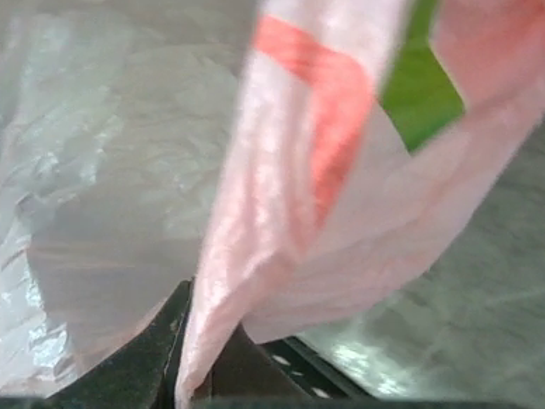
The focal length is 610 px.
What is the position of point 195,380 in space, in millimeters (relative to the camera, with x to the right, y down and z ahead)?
(-11, 25, 86)

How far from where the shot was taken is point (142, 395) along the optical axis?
3.10 inches

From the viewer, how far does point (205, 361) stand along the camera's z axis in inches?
3.60

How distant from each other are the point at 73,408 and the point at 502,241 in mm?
189

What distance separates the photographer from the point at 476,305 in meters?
0.229

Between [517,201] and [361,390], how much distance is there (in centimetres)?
9.4

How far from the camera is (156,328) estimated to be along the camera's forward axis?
0.109 m

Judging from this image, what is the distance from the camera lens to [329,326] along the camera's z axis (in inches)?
10.02

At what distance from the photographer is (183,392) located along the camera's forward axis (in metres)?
0.081

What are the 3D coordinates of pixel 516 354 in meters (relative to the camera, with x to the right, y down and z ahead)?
(0.086, 0.053, 0.221)

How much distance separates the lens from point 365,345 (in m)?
0.246

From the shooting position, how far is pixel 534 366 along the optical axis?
0.218 metres

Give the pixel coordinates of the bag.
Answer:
(83, 166)
